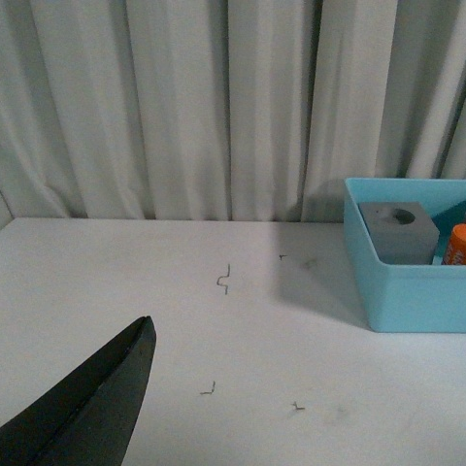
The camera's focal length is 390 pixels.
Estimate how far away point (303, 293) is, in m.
0.52
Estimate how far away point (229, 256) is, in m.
0.59
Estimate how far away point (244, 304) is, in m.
0.50
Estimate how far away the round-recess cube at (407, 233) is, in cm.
49.7
